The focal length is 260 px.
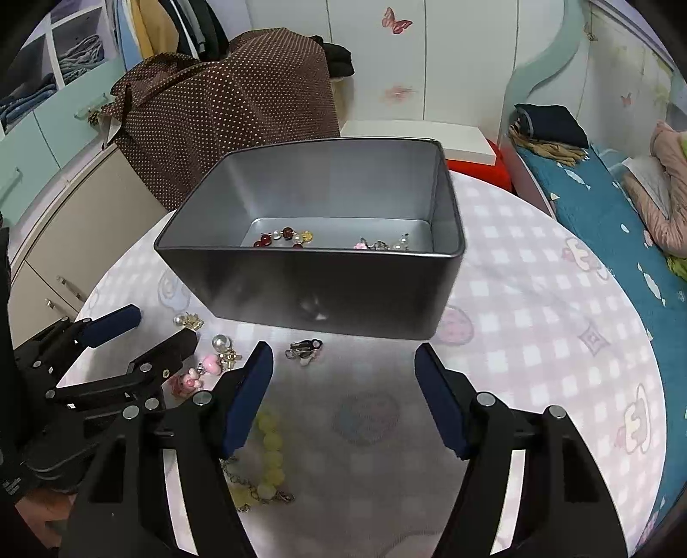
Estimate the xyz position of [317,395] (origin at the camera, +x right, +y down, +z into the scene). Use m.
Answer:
(-0.013, 0.059, 0.126)

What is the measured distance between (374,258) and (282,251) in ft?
0.11

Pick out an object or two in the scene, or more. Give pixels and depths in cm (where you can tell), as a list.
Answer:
- grey metal tin (326, 296): 11.3 cm
- yellow bead bracelet (271, 451)
- bed (601, 206)
- small silver clip (304, 349): 13.9 cm
- pink bear charm (185, 382): 13.1 cm
- pink heart (211, 365): 13.3 cm

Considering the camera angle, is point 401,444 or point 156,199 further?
point 156,199

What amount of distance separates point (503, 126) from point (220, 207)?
1281 mm

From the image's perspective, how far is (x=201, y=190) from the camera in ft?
0.46

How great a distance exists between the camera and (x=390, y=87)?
3.064 ft

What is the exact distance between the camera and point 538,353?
0.12 m

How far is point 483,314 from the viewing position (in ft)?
0.46

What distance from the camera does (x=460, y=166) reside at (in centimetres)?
85.3

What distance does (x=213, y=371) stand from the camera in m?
0.13

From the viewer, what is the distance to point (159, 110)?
43.4cm

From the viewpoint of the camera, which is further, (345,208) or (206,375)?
(345,208)

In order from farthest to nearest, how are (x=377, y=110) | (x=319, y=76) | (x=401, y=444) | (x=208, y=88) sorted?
(x=377, y=110) → (x=319, y=76) → (x=208, y=88) → (x=401, y=444)

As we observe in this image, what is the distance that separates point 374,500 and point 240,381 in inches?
3.30

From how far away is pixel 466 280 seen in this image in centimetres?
15.4

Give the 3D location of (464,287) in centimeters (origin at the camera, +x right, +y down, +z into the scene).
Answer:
(7.5, 0.5, 15.2)

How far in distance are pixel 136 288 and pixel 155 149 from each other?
596mm
